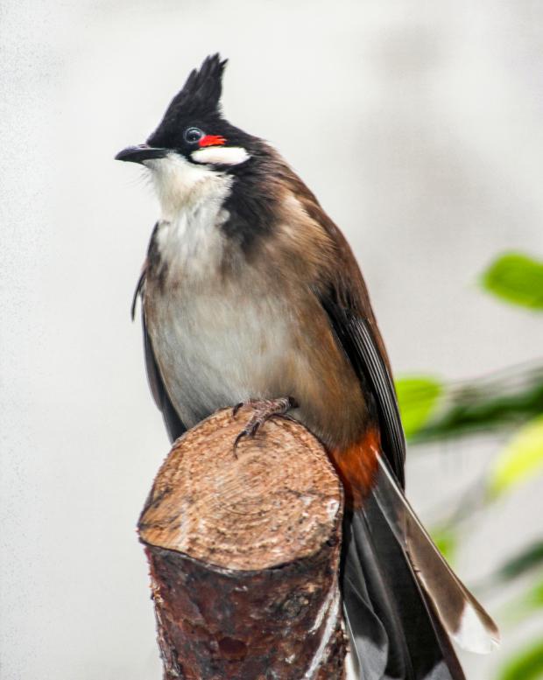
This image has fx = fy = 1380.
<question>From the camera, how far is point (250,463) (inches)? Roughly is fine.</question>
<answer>17</answer>
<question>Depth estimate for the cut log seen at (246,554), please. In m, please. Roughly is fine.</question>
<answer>0.39</answer>
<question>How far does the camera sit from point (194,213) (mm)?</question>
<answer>494</answer>
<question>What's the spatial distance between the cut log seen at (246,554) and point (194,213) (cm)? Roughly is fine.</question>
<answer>15</answer>
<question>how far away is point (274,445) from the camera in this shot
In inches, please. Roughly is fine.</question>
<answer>17</answer>
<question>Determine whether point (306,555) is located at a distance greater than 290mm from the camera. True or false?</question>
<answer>true</answer>
